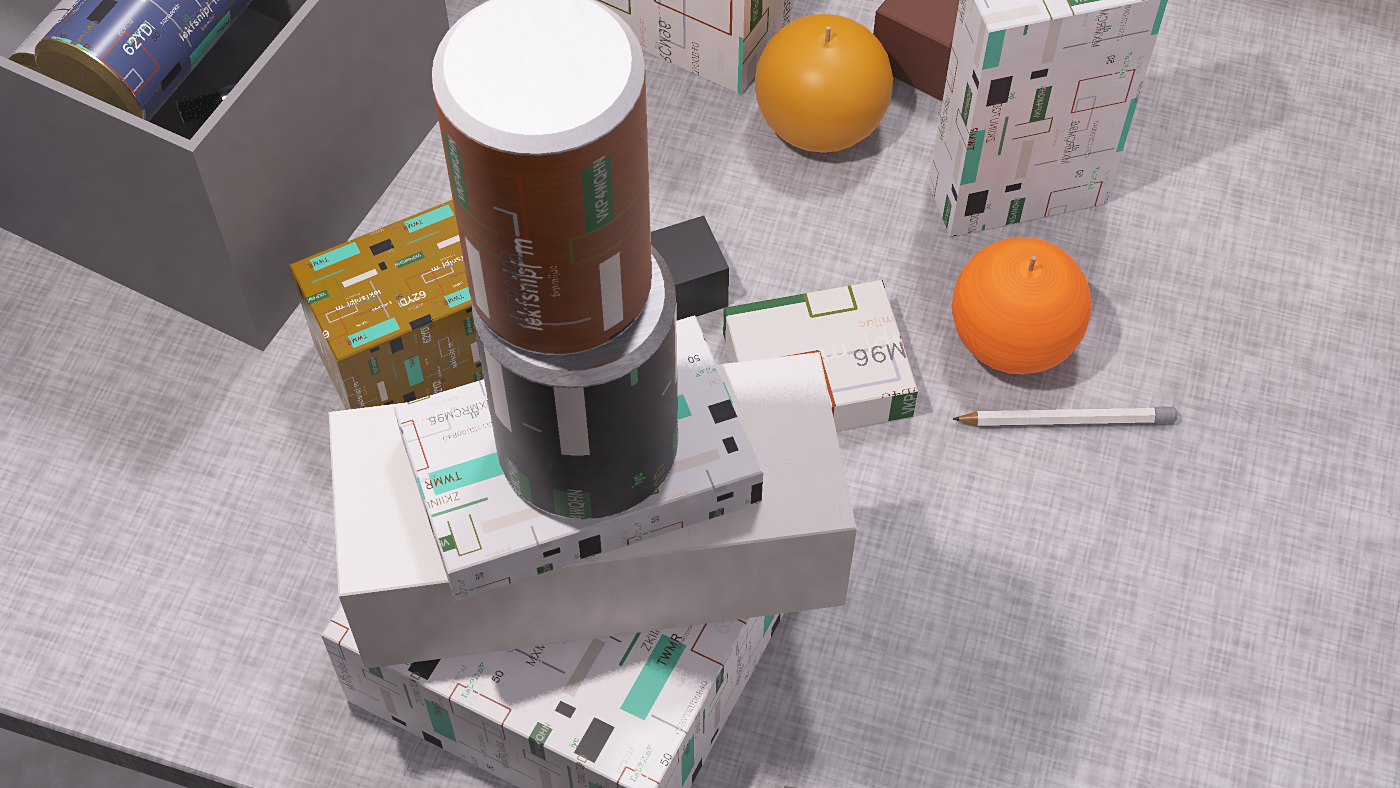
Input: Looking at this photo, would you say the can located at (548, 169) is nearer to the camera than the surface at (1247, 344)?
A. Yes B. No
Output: A
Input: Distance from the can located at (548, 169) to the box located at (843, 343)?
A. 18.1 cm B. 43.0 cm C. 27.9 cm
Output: B
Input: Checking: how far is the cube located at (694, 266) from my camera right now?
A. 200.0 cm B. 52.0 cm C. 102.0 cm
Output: C
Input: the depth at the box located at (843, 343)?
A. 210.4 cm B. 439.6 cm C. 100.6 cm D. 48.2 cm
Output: C
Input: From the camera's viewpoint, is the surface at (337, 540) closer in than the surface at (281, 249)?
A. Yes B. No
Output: A
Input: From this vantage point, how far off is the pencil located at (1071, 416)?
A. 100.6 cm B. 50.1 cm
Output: A
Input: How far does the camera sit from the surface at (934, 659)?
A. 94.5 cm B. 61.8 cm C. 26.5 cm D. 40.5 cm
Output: A
